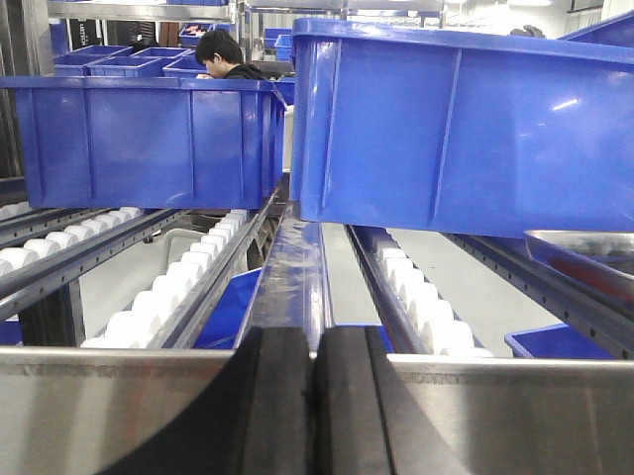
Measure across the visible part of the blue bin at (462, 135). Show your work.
True span ≈ 17.3 cm
Edges: (455, 231), (471, 33)
Span in pixels = sqrt((471 - 455)^2 + (231 - 33)^2) = 199 px
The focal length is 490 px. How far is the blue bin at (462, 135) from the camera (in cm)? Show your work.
Distance = focal length * true span / span in pixels = 490 * 17.3 / 199 = 42.6 cm
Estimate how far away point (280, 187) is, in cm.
82.7
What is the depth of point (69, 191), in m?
0.666
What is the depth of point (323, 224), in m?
0.502
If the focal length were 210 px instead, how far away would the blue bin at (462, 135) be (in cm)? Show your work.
Distance = focal length * true span / span in pixels = 210 * 17.3 / 199 = 18.3 cm
